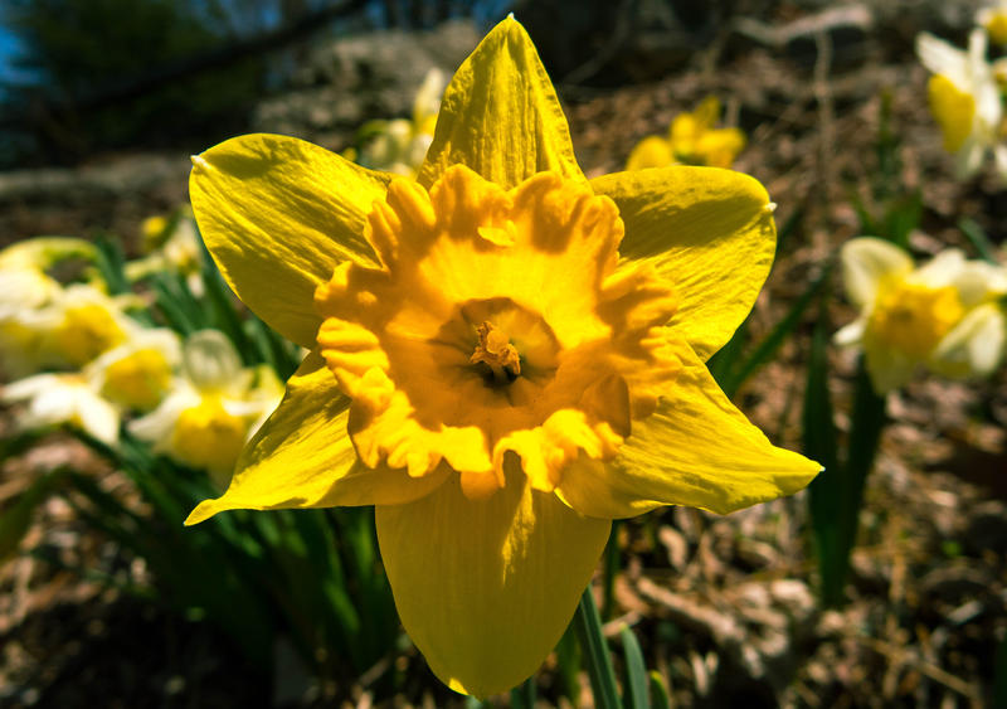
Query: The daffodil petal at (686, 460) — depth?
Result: Roughly 11.8 cm from the viewpoint.
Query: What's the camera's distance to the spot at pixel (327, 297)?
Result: Estimated at 12.2 cm.
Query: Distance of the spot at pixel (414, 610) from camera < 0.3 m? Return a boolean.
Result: true
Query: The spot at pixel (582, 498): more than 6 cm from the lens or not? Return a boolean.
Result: true
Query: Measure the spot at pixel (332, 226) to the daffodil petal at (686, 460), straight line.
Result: Looks like 6.2 cm.
